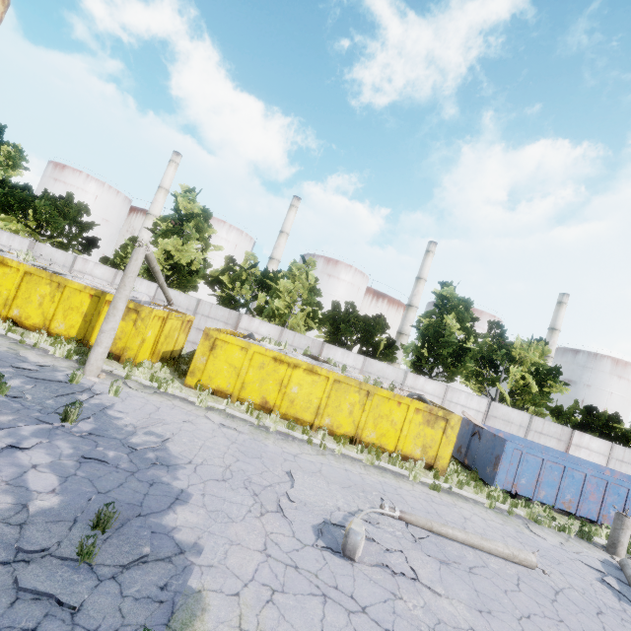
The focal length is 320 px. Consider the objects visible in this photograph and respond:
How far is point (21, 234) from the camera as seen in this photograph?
2281 cm

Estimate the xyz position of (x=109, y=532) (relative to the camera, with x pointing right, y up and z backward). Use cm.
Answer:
(-300, -317, -461)

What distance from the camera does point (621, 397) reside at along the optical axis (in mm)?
51094

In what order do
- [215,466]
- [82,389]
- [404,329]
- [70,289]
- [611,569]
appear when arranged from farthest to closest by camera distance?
[404,329]
[70,289]
[611,569]
[82,389]
[215,466]

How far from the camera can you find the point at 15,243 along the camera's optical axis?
2067cm

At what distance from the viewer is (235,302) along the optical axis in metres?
25.8

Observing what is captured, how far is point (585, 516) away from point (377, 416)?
33.2ft

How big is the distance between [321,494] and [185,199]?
22.3 m

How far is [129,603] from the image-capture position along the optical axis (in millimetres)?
3711

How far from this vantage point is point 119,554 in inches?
169

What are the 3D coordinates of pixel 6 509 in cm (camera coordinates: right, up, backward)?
(-431, -270, -440)

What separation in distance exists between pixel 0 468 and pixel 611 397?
233ft

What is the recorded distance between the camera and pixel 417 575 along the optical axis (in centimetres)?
606

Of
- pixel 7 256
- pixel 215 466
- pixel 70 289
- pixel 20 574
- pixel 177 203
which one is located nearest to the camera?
pixel 20 574

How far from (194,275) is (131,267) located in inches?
574

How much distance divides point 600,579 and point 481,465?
6.03 m

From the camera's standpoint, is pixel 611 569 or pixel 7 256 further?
pixel 7 256

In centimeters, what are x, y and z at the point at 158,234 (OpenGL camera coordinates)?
(-1114, 576, -2234)

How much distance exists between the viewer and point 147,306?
14.5 meters

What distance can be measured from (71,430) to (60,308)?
358 inches

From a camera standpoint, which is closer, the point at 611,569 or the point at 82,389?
the point at 82,389

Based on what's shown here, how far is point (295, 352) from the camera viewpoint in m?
17.1

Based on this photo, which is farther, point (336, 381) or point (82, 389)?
point (336, 381)
